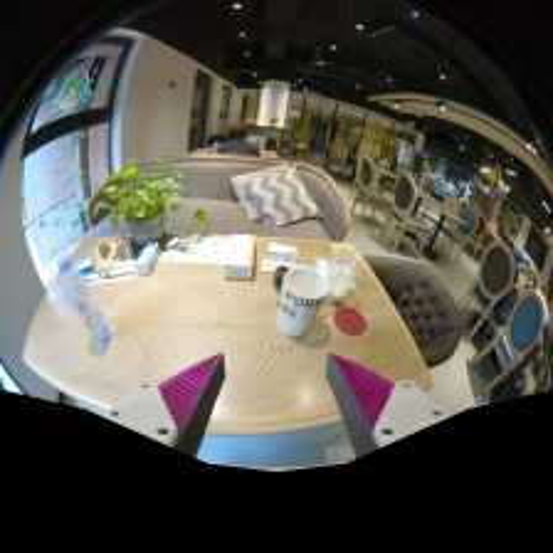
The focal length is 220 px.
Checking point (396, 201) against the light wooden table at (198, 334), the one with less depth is the light wooden table at (198, 334).
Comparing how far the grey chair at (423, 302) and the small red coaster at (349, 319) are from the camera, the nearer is the small red coaster.
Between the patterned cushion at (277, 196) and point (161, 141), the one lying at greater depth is point (161, 141).
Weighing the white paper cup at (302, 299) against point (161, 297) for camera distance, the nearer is the white paper cup at (302, 299).
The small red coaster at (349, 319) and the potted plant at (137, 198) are 0.7 m apart.
